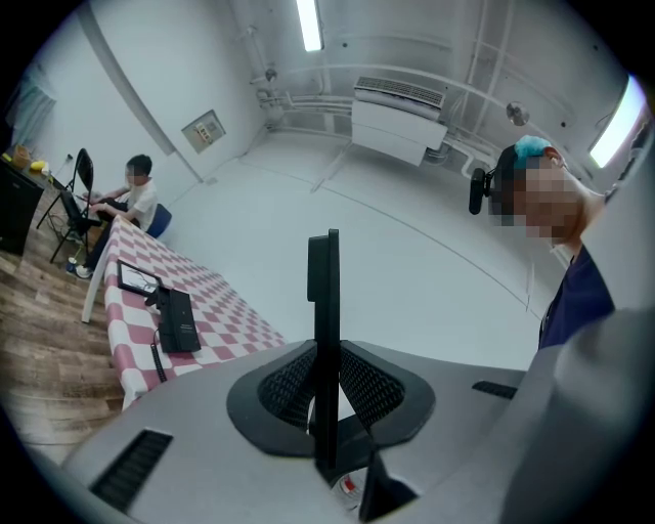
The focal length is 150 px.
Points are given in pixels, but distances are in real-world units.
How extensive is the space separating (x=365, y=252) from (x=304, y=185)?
1.034m

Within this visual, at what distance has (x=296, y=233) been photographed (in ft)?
4.495

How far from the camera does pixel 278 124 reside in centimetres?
208.5

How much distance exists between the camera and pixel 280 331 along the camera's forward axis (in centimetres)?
106.2

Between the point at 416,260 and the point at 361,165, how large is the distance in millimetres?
1312

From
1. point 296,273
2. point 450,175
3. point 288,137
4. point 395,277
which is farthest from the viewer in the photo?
point 288,137

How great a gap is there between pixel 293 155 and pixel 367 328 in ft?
7.599

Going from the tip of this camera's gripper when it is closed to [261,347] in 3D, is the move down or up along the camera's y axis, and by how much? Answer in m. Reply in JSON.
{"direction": "down", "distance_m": 0.368}

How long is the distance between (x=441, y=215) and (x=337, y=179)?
1.164m

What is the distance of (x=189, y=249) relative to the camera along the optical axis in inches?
58.12

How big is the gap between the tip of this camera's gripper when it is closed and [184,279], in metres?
0.940

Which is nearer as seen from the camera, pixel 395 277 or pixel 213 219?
pixel 395 277

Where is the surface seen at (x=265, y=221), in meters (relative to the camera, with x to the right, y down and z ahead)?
(-0.618, -0.412, 1.472)

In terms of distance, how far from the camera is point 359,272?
1168 mm

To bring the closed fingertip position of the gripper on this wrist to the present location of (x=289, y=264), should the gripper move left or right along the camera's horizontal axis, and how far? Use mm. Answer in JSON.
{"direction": "left", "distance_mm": 321}

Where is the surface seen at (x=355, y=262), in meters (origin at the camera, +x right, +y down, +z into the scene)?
(0.227, 0.001, 1.204)

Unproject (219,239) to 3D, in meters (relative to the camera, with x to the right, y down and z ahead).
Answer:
(-1.154, -0.241, 1.462)

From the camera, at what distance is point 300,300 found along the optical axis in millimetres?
1137

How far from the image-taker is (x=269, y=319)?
43.41 inches

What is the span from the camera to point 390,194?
1445 mm

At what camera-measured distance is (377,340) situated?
3.187 ft

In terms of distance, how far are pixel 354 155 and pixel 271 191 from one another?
1.174 metres

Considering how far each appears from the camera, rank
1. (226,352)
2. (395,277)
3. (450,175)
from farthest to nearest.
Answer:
(450,175) > (395,277) > (226,352)

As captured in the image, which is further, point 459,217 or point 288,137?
point 288,137

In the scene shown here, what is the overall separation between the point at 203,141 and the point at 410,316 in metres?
3.266

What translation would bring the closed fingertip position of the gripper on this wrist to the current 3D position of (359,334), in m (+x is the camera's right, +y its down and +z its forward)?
(0.219, 0.444, 0.891)

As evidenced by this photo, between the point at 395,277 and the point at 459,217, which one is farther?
the point at 459,217
